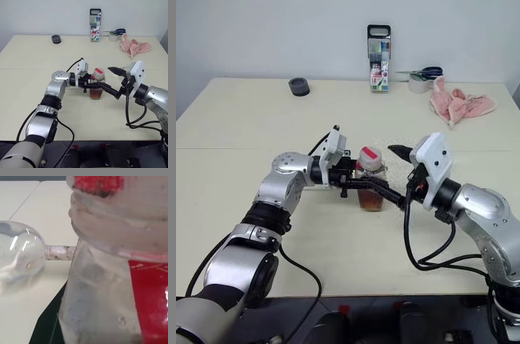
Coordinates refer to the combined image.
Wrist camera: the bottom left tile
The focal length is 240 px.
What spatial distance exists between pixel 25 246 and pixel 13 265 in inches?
0.97

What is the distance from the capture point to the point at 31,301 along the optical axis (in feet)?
0.86

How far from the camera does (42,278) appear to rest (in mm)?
291

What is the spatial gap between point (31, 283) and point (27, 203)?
10.07 inches

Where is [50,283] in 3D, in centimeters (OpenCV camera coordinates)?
(-3.8, 2.7, 28.3)

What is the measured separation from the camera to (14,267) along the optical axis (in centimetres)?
26.7

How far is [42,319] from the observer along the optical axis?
0.07 meters

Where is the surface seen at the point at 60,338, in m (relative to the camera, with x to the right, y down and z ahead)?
(-0.006, 0.021, 0.066)

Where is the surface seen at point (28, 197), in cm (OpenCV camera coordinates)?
(-11.8, -13.5, 51.5)

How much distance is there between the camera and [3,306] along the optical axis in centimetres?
26.2

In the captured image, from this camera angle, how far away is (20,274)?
27.6 centimetres

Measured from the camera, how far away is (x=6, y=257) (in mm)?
261

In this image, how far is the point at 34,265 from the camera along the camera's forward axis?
0.27m

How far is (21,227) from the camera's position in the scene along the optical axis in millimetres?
268
